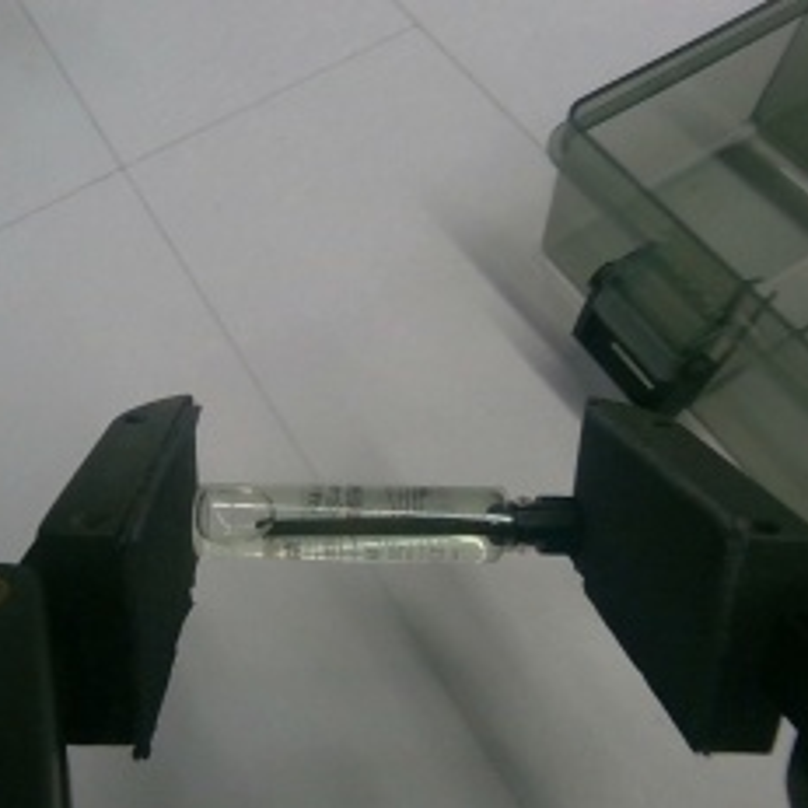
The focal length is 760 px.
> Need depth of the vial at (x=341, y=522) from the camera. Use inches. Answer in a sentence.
From the viewpoint of this photo, the vial at (x=341, y=522) is 3.4 inches away.
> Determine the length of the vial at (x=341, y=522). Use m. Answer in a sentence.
Tip to tip, the vial at (x=341, y=522) measures about 0.036 metres.
